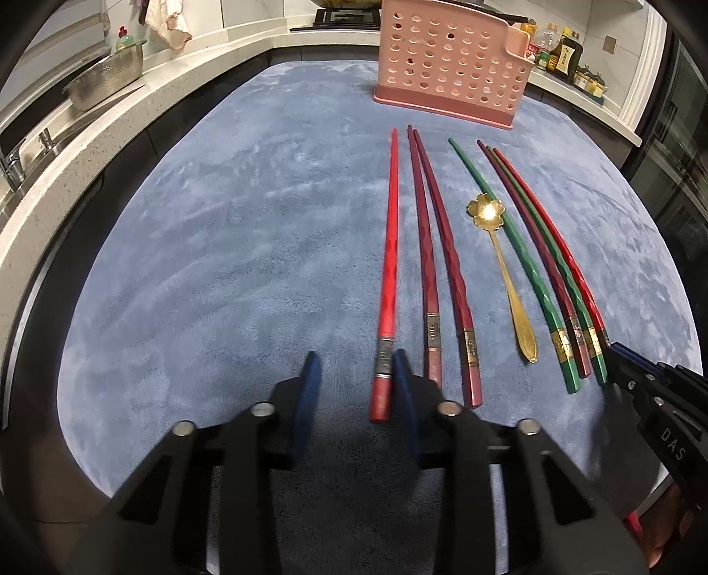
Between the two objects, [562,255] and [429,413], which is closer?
[429,413]

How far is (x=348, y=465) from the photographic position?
3.94 inches

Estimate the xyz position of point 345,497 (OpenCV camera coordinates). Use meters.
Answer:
(-0.004, 0.092, 0.092)

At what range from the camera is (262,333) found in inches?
5.09

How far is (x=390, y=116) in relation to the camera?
0.25 m

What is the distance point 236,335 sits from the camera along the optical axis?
128mm

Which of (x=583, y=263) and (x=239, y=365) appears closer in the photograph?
(x=239, y=365)

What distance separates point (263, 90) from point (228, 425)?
1.378ft

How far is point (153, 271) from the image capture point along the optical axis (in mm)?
146

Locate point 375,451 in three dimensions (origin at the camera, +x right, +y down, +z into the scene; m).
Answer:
(0.009, 0.073, 0.104)

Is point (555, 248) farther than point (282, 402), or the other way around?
point (555, 248)

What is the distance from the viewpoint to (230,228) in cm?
16.3

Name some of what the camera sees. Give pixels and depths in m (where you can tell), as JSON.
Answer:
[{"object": "steel colander", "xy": [105, 80]}, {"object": "gold flower-bowl spoon", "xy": [509, 282], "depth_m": 0.149}]

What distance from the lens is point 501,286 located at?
14.7cm

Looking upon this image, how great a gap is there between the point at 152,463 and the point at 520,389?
0.521 feet

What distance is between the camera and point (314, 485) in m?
0.10

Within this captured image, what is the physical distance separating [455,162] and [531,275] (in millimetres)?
122

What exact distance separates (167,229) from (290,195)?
9.7cm
